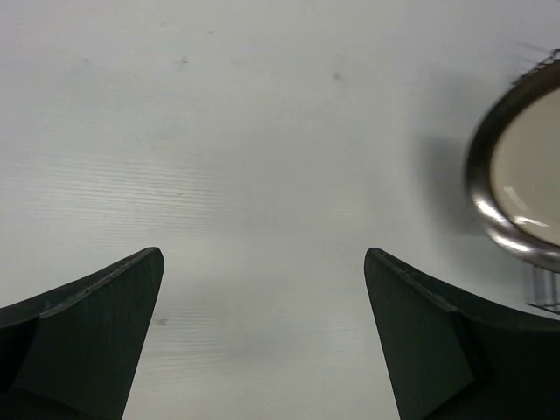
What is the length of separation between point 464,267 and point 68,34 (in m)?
0.554

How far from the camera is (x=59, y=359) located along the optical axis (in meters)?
0.079

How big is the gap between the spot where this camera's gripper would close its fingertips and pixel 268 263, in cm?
23.4

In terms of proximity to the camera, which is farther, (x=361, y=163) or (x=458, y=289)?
(x=361, y=163)

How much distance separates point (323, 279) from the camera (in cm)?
40.3

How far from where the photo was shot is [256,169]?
0.385 meters

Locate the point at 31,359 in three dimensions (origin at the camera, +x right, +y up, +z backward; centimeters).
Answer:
(-5.1, -3.0, -7.0)

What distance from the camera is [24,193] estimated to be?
303mm

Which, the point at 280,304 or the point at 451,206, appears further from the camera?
the point at 451,206

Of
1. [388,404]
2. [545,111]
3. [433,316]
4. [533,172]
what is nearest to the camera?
[433,316]

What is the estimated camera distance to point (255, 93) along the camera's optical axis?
0.392 m

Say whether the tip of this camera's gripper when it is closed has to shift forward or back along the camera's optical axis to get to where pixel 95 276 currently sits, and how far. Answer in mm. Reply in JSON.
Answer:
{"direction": "back", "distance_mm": 42}

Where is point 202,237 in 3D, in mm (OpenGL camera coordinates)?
(-77, -23, -357)

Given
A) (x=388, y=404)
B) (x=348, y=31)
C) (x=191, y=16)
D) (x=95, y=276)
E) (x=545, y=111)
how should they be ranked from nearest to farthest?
(x=95, y=276)
(x=545, y=111)
(x=191, y=16)
(x=388, y=404)
(x=348, y=31)

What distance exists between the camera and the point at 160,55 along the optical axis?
357 mm

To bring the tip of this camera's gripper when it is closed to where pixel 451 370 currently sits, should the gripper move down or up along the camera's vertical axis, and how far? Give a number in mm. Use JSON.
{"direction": "down", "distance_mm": 19}

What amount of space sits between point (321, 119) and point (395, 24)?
7.73 inches

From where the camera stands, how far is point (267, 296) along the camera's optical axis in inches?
14.86

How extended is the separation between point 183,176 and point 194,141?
4.0 centimetres

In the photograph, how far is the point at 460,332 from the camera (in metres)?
0.073

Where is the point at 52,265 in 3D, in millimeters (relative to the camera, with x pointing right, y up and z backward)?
(-203, -45, -307)

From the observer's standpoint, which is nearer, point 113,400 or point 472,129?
point 113,400

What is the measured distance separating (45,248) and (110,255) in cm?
5.4

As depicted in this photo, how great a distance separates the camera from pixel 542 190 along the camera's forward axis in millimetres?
353

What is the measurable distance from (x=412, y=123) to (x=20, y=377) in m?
0.498

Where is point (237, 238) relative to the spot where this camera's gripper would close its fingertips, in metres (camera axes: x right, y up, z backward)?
(-0.037, -0.008, -0.221)

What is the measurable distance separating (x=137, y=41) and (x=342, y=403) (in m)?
0.461
